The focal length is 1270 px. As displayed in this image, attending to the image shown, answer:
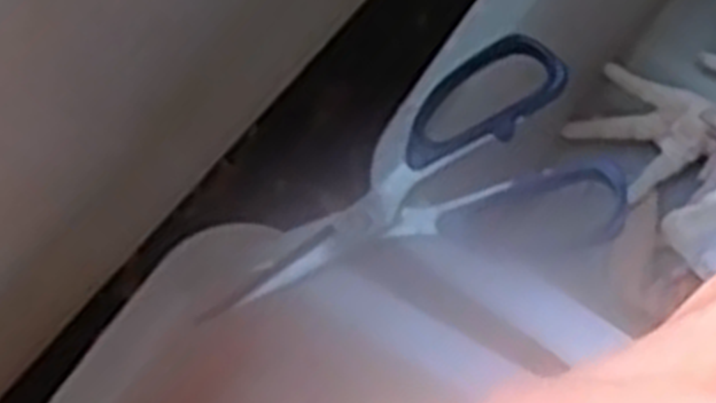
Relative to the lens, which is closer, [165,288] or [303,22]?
[165,288]

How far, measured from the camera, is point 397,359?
0.535 m

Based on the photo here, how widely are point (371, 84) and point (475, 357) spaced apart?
229 millimetres

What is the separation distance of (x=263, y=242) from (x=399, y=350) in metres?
0.073

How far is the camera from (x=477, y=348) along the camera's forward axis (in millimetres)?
529

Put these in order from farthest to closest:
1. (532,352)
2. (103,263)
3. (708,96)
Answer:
(708,96) > (103,263) > (532,352)

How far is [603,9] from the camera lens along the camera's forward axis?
725 millimetres

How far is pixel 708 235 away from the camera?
60.3cm

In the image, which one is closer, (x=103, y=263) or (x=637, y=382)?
(x=637, y=382)

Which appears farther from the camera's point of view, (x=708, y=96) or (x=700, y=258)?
(x=708, y=96)

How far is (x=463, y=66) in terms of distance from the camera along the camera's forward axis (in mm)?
545

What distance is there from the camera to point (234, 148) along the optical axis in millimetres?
639

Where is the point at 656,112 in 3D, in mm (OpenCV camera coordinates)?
(159, -47, 674)

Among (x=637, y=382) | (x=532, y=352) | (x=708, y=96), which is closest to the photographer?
(x=637, y=382)

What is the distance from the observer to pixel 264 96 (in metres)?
0.625

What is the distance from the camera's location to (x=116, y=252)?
1.970 feet

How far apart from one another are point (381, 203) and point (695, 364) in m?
0.323

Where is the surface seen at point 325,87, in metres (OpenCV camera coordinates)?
(-0.018, -0.062, 0.698)

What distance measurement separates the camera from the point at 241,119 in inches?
24.55

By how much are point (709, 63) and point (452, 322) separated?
0.875ft

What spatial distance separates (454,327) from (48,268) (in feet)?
0.595

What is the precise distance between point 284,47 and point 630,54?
0.741ft

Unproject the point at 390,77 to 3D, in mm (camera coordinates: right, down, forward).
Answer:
(19, -70, 718)
